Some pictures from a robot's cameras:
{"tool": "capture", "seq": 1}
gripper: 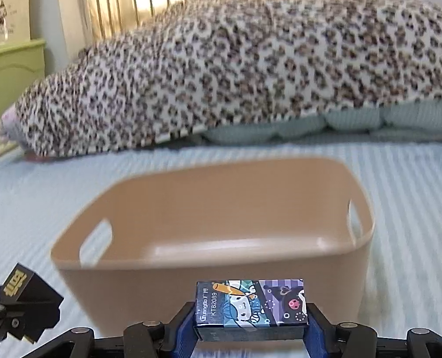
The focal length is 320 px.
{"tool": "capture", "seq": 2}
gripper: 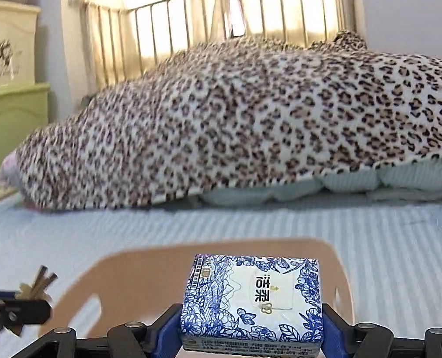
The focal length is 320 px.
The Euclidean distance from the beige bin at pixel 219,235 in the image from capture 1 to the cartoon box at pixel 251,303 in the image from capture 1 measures 12.8 inches.
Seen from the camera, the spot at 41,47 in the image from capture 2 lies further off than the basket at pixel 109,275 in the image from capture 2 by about 42.7 inches.
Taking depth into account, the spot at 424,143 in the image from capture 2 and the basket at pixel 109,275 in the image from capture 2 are 25.2 inches apart.
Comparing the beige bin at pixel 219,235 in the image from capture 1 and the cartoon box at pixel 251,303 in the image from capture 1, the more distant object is the beige bin.
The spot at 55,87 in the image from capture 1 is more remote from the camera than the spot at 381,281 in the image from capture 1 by 23.9 inches.
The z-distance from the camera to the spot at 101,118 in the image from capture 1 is 33.6 inches.
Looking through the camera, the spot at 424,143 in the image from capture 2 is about 23.5 inches away.
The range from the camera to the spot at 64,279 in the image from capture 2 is 21.6 inches.
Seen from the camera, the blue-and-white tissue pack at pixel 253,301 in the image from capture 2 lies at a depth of 4.5 inches.
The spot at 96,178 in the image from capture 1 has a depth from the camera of 29.2 inches.
